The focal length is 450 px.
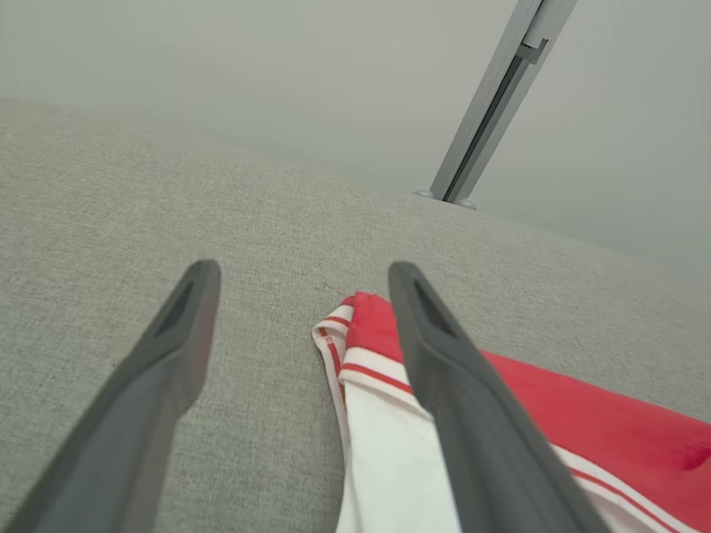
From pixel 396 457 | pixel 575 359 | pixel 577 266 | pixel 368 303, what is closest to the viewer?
pixel 396 457

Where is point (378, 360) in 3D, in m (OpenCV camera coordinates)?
(0.010, 0.041, 0.207)

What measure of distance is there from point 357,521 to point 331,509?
2.2 cm

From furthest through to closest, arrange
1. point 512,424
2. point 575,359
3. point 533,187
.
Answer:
1. point 533,187
2. point 575,359
3. point 512,424

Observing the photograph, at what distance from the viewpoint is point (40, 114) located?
0.369 meters

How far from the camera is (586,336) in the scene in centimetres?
31.8

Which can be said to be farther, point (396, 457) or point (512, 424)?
point (396, 457)

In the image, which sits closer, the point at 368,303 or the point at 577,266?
the point at 368,303

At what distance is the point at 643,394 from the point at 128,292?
0.304 m

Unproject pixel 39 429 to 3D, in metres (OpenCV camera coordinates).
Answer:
(-0.120, 0.062, 0.165)

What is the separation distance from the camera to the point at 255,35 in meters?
0.602

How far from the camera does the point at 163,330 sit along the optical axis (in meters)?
0.081

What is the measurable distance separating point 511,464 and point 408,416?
138mm

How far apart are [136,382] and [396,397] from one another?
0.141 meters

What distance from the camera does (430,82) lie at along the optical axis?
65.5cm

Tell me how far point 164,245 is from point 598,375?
0.903ft

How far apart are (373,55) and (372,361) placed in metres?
0.545

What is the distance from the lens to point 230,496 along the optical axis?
169 millimetres

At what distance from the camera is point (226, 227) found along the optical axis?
299 millimetres

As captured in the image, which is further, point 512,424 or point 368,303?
point 368,303

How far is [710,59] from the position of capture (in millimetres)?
653

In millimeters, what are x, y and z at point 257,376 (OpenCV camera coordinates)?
(-46, 51, 212)

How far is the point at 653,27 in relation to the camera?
625 millimetres
